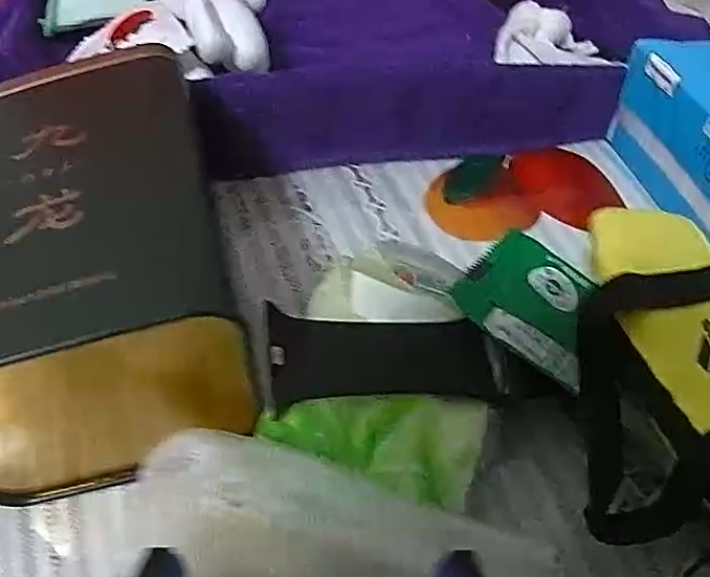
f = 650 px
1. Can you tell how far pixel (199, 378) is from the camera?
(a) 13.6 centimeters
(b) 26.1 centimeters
a
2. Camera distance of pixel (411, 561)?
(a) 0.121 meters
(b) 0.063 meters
a
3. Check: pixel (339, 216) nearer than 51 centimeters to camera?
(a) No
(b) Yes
b
